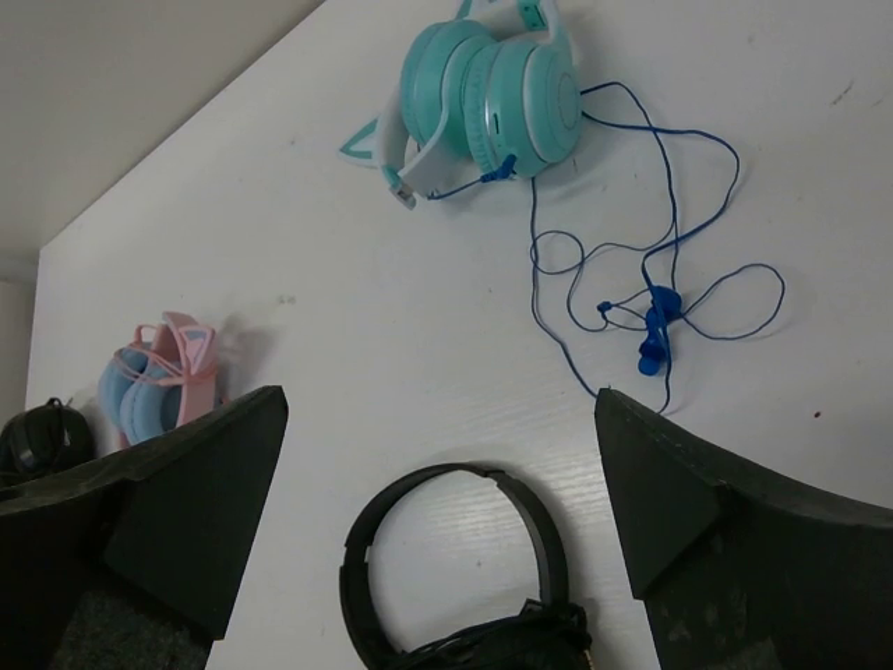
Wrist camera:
If the blue plug @ [655, 337] were exchanged with the black headphones @ [447, 560], would the blue plug @ [655, 337] have to travel leftward in the camera's view?
Yes.
With y measured upward from the image's bottom edge, is the y of the blue plug @ [655, 337] less than the y of the black headphones @ [447, 560]?
No.
If a sheet slid horizontally across the camera's lens and covered the black headphones @ [447, 560] before the blue plug @ [655, 337], which side did it come in from, right or left?
Left.
